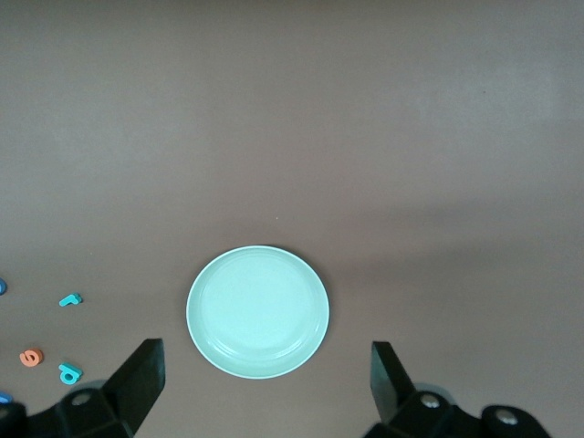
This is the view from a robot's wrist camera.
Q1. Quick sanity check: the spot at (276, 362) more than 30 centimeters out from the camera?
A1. Yes

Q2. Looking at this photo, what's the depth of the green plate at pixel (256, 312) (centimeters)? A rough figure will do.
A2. 51 centimeters

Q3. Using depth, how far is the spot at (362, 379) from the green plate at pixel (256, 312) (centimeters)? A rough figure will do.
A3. 20 centimeters

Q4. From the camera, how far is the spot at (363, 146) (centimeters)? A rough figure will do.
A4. 48 centimeters

